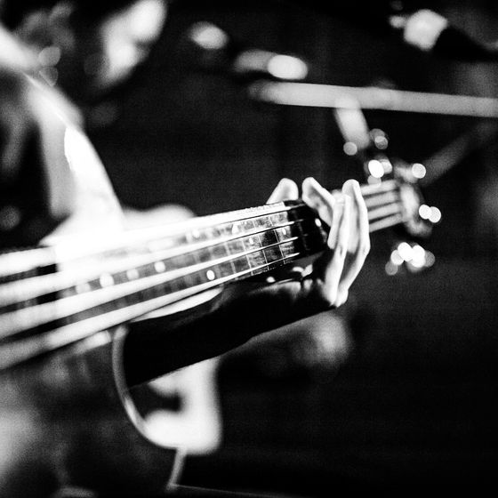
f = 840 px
In this picture, how far from the camera is the headstock?
A) 781 mm
B) 425 mm
Answer:
A
